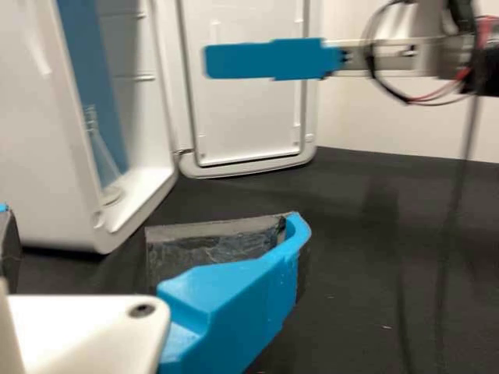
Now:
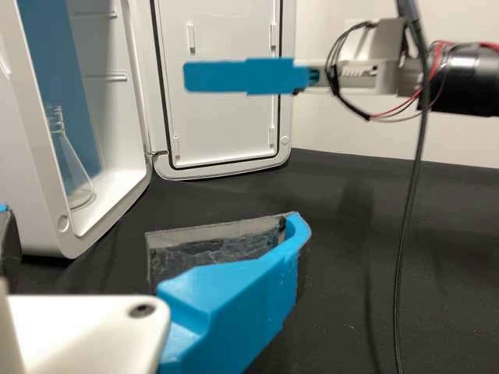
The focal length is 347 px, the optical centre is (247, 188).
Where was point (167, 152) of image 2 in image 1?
[192, 150]
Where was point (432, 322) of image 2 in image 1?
[467, 324]
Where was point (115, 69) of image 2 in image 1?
[142, 69]
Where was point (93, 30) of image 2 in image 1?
[123, 31]
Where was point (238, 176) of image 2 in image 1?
[262, 174]
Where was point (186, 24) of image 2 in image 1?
[212, 23]
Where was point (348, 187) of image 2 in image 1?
[375, 185]
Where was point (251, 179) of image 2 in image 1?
[275, 177]
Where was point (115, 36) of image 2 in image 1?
[144, 36]
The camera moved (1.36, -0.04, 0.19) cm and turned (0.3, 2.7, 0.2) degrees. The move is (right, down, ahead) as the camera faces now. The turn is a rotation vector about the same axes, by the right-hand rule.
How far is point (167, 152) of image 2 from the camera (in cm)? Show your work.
In image 1: (192, 150)
Lens distortion: small
With the camera's turn undone = (192, 150) rotated by (-0.3, -2.7, -0.2) degrees = (175, 152)
Parallax in x = 175 - 167 = 8 px, too small to triangulate
Depth by eye ≈ 62.6 cm
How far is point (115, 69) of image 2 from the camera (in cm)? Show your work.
In image 1: (142, 69)
Lens distortion: small
With the camera's turn undone = (142, 69) rotated by (-0.3, -2.7, -0.2) degrees = (124, 70)
Parallax in x = 124 - 115 = 9 px, too small to triangulate
Depth by eye ≈ 55.6 cm
